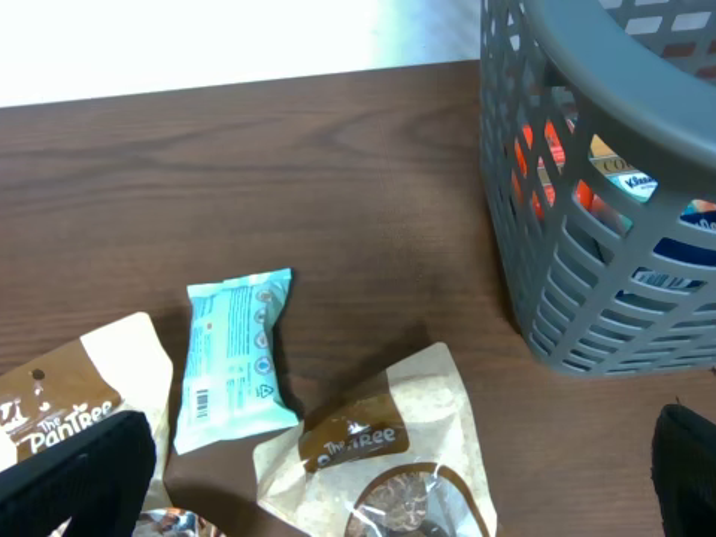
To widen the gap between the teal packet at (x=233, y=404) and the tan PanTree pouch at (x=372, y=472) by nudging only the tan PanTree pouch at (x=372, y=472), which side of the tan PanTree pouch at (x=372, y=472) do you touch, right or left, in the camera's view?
left
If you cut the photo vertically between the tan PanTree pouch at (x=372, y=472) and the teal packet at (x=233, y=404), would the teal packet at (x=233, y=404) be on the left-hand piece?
yes
